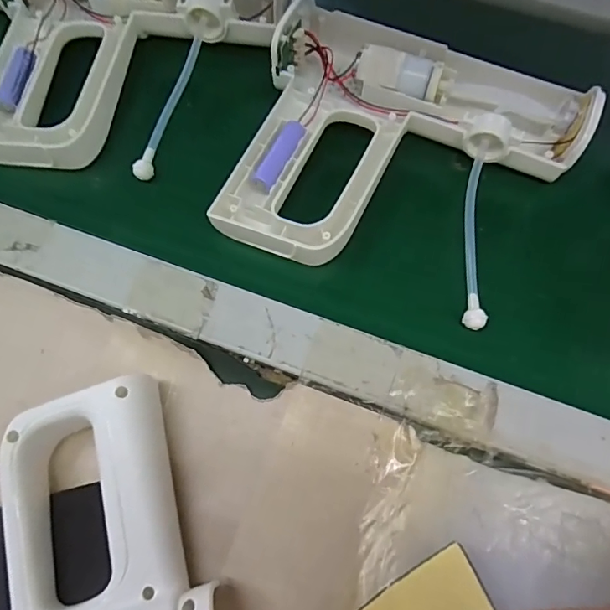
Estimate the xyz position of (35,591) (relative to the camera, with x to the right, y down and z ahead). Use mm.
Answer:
(-141, 150, 248)

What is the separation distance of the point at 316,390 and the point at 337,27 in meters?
0.262

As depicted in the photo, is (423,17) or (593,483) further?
(423,17)

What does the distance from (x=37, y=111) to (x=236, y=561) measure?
1.079 ft

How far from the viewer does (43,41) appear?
368mm

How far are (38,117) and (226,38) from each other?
0.148 meters

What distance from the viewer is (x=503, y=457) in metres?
0.280

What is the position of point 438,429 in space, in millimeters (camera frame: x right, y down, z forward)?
(79, 74, 285)

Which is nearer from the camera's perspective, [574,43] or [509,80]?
[509,80]

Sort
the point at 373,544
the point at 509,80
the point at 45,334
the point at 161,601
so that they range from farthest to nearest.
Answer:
the point at 509,80, the point at 45,334, the point at 373,544, the point at 161,601

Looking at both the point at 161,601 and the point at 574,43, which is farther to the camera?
the point at 574,43

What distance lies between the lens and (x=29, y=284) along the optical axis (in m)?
0.315

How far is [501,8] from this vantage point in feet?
1.370

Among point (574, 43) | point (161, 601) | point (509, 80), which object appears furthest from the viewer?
point (574, 43)

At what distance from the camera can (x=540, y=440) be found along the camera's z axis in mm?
285

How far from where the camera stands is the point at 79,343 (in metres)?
0.309

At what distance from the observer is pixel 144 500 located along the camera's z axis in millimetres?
261

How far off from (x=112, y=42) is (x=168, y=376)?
0.250m

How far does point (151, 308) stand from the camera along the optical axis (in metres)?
0.315

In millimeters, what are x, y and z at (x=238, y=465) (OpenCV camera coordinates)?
(-39, 95, 284)

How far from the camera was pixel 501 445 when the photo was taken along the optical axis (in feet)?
0.932

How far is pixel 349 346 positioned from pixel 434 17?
309 mm

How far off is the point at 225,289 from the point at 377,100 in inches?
6.71
